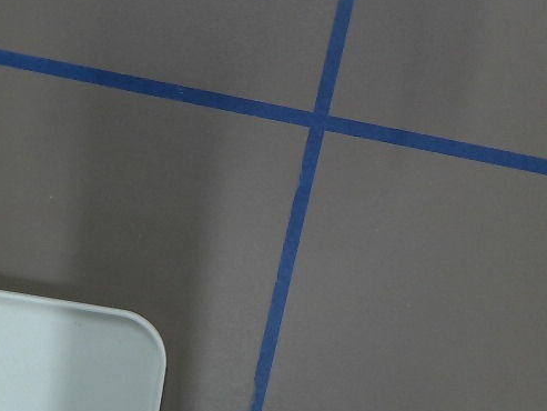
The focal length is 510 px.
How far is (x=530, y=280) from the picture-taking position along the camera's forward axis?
1.148ft

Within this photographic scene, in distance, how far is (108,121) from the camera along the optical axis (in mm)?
338

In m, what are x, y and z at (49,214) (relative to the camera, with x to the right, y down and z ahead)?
(-0.153, 0.006, 0.343)

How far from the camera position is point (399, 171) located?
0.343m

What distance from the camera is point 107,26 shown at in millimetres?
333

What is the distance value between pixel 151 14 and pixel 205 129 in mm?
82

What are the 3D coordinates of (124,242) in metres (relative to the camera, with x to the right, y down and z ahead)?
(-0.101, 0.025, 0.345)

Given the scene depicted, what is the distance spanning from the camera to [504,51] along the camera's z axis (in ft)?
1.106

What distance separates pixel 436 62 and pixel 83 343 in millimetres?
302

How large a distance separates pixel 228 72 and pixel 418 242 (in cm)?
17.0

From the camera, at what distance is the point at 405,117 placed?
340 mm

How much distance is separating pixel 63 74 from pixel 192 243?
141 millimetres

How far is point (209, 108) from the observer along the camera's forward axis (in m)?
0.338

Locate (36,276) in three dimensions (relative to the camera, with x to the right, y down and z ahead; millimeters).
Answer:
(-164, 49, 346)

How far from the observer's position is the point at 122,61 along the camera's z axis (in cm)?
33.5

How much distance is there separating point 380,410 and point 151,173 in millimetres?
226

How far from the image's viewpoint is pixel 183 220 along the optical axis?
34.4 cm

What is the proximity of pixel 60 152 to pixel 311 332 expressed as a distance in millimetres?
209
